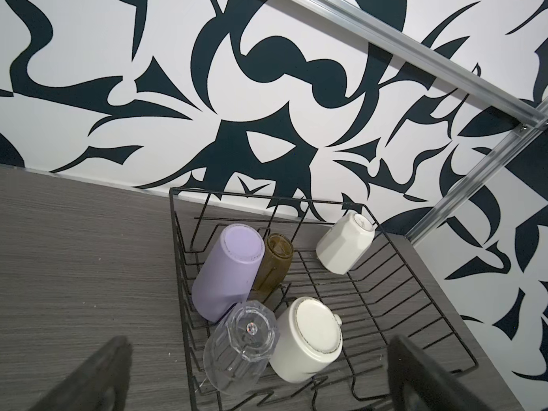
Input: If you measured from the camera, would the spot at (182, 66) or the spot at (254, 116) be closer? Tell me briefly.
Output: The spot at (182, 66) is the nearer one.
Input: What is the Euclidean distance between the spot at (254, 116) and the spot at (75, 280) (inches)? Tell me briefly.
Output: My estimate is 15.8 inches.
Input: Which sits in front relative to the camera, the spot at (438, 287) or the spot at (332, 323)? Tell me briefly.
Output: The nearer one is the spot at (332, 323).
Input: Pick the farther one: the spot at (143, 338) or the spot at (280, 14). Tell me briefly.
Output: Looks like the spot at (280, 14).
